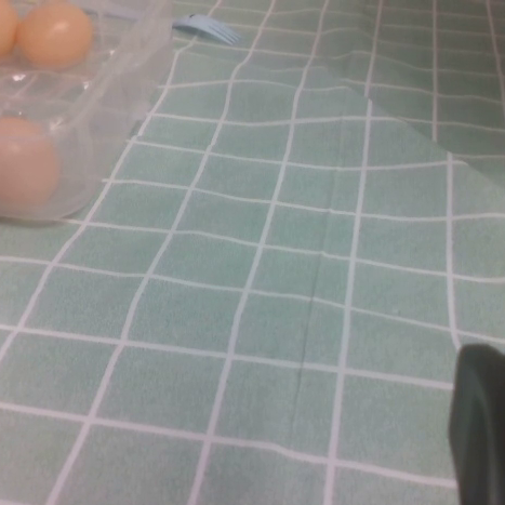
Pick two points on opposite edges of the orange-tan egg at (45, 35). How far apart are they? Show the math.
Real span ≈ 4.8 cm
Edge pixels: (17, 35), (92, 35)
Apparent span = 92 − 17 = 75 px
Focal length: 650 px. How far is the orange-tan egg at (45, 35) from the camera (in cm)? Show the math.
Distance = focal length × real span ÷ apparent span = 650 × 4.8 ÷ 75 = 41.6 cm
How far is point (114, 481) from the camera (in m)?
0.235
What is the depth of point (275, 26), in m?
0.542
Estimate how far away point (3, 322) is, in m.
0.293
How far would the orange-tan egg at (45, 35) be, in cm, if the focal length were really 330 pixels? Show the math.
Distance = focal length × real span ÷ apparent span = 330 × 4.8 ÷ 75 = 21.1 cm
